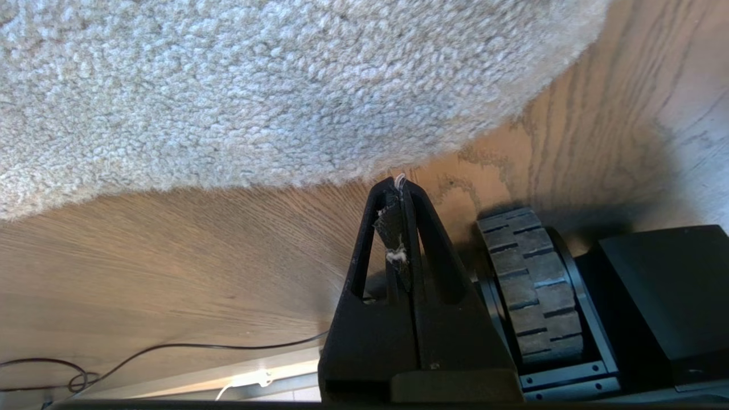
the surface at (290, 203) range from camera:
300 mm
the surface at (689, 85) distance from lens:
265 mm
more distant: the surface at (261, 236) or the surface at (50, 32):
the surface at (261, 236)
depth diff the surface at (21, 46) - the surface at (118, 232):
-152 mm
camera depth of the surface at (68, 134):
172 mm
